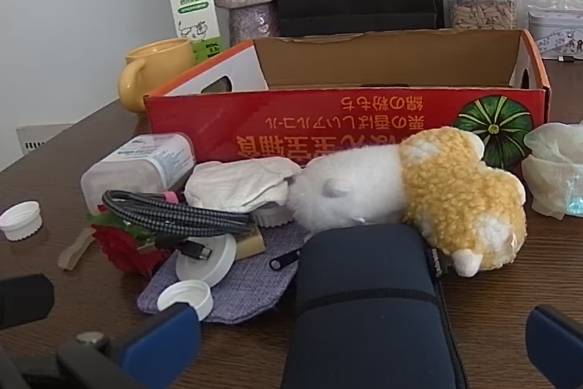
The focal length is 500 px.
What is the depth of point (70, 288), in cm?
28.5
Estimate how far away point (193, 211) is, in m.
0.256
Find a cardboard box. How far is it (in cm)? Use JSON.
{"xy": [297, 99], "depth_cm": 36.4}
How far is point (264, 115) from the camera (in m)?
0.376
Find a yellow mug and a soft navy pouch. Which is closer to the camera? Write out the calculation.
Yellow mug: pixel (154, 62), depth: about 58.5 cm
Soft navy pouch: pixel (372, 367), depth: about 18.1 cm
Compare the depths: 18.1 < 58.5
Answer: soft navy pouch
